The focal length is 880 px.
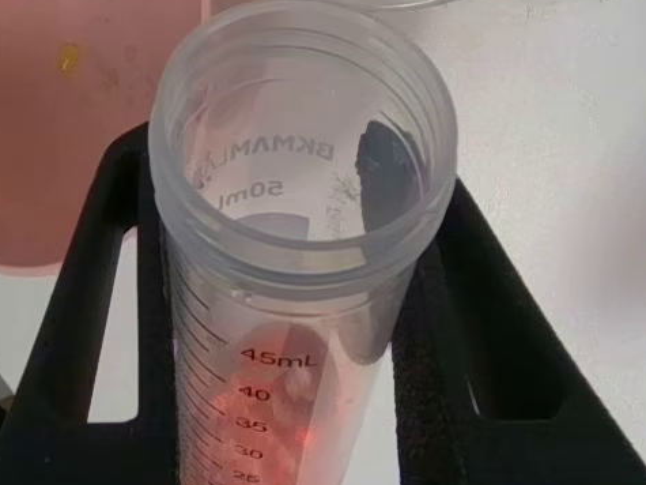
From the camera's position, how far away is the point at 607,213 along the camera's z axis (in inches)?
9.55

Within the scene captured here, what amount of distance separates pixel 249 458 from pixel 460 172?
5.84 inches

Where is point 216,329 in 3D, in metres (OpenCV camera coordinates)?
(-0.013, 0.010, 0.104)

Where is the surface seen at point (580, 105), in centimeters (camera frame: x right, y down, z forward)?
(6.6, -3.6, 24.0)

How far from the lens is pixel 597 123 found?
23.9 cm

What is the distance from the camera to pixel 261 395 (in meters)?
0.113

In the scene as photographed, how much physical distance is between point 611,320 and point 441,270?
0.524 ft

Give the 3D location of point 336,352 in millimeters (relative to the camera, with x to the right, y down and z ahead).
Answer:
(1, 13, 106)

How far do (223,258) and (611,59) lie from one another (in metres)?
0.171

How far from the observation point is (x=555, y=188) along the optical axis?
0.248 m

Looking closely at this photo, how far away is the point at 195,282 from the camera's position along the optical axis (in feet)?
0.327

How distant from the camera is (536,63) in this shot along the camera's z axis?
0.243 meters

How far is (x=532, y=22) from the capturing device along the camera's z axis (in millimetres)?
240

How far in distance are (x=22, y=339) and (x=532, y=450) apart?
31.6cm

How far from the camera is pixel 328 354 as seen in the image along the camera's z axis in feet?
0.348

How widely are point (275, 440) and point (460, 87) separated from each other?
155mm

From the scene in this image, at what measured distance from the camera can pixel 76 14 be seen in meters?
0.298
